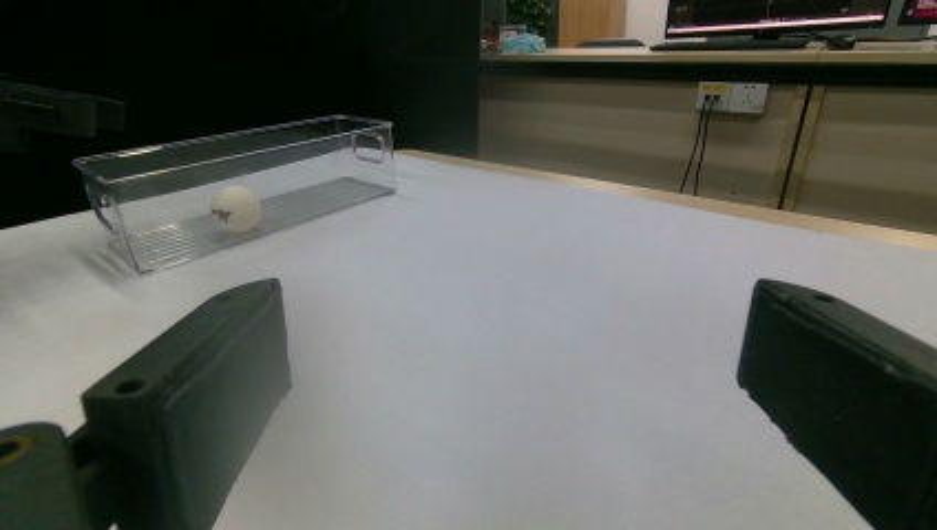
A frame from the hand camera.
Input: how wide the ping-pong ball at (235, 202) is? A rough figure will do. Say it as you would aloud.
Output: four centimetres
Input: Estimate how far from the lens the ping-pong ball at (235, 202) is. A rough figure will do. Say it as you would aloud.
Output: thirty-eight centimetres
